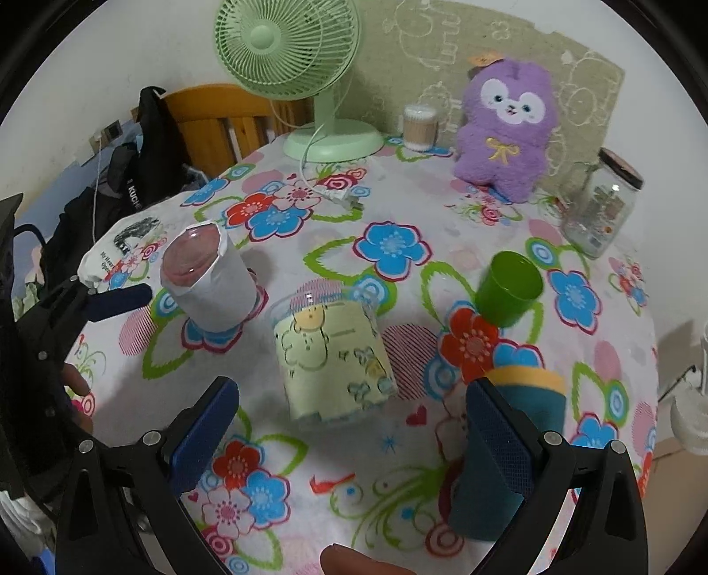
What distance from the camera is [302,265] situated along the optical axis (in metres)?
0.257

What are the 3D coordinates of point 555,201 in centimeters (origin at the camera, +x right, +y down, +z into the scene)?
(33.7, -16.7, 33.6)

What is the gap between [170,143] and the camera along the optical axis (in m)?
0.628

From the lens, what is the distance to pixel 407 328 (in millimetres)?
217

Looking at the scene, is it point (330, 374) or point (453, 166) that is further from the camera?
point (453, 166)

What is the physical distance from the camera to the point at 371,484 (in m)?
0.151

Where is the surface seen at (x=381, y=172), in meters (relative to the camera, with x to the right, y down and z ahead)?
(0.041, -0.184, 0.354)

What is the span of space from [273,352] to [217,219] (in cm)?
20.8

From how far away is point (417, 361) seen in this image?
0.658 ft

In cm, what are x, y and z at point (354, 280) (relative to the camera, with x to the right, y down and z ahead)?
(0.2, -2.0, 24.6)

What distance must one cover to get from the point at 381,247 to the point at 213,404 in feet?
0.721

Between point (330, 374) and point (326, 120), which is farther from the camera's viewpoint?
point (326, 120)

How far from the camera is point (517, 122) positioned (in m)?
0.244

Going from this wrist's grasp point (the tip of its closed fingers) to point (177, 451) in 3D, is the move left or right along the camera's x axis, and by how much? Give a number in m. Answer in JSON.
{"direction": "left", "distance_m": 0.053}

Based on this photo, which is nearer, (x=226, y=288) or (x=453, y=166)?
(x=226, y=288)

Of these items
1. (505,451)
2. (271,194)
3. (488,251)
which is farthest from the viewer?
(271,194)

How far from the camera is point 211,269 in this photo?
169mm

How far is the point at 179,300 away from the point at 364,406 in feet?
0.495

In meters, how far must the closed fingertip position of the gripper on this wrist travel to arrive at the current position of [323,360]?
0.018

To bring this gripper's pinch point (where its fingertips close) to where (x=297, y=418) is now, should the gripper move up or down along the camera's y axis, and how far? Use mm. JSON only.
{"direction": "down", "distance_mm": 26}

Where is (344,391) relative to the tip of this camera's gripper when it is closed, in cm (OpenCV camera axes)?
(-0.5, 0.8, 0.2)

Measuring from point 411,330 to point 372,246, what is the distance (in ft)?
0.323

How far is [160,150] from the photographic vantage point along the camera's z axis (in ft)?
1.970

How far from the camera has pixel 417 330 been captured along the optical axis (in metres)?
0.216

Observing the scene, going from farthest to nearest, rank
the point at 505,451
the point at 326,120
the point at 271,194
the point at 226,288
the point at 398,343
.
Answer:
the point at 326,120 > the point at 271,194 > the point at 398,343 > the point at 226,288 > the point at 505,451

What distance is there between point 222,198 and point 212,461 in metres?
0.330

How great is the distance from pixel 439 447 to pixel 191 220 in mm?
383
